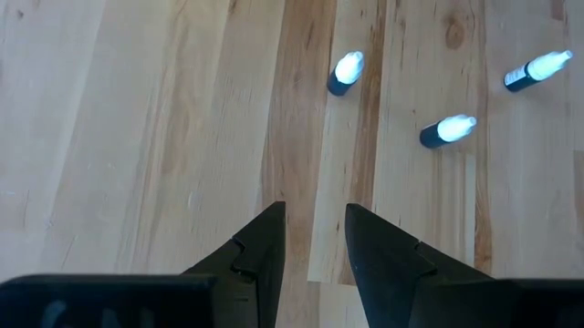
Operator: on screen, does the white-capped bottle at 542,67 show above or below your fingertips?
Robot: above
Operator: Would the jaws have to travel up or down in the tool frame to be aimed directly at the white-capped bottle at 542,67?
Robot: up
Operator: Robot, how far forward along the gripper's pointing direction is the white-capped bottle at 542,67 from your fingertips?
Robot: ~14.9 centimetres
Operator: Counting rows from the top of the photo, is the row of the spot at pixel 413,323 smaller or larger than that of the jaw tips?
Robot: larger
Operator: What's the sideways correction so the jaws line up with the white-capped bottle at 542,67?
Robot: 18.6 centimetres to the right
